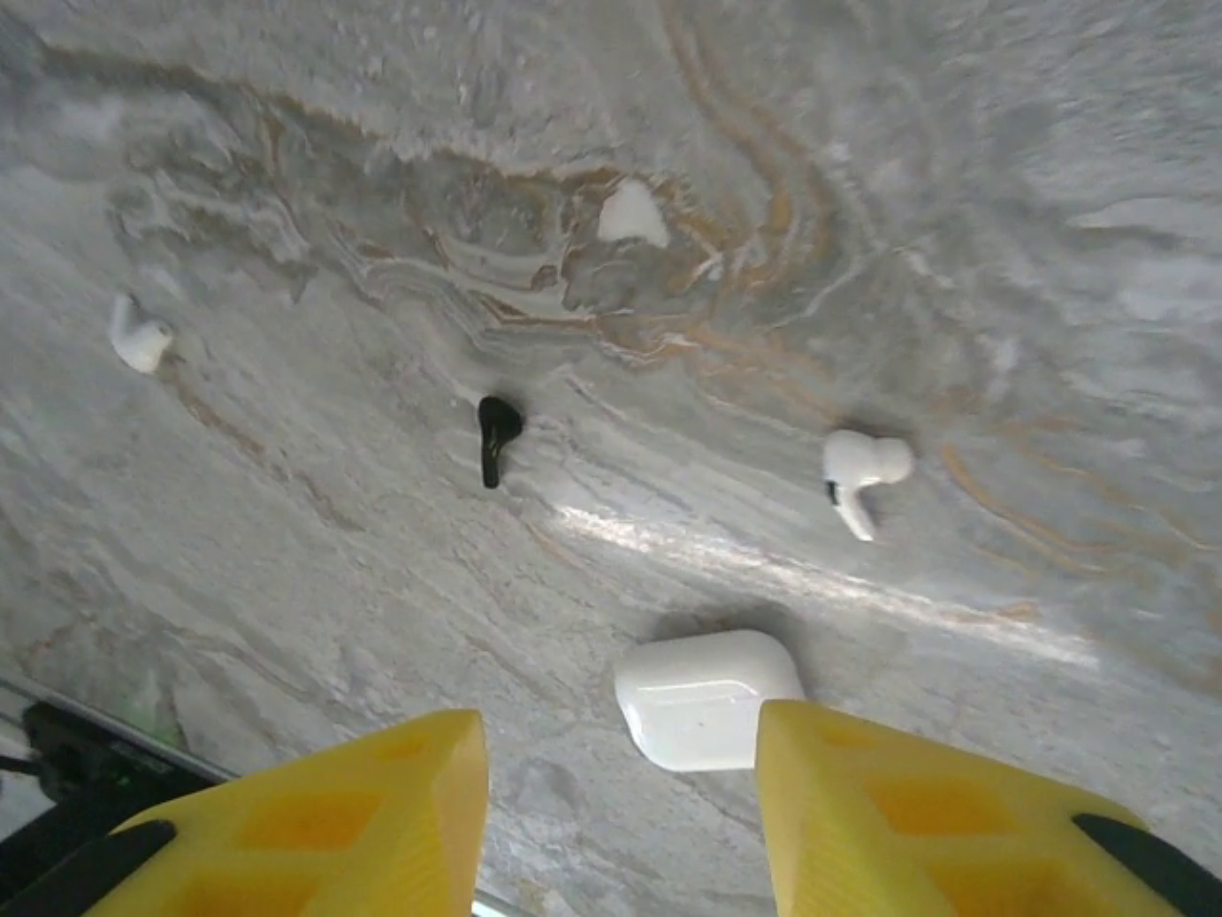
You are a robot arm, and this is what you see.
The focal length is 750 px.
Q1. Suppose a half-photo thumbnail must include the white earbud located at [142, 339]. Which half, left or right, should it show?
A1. Left

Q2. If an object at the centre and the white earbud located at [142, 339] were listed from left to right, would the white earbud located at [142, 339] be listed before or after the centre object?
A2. Before

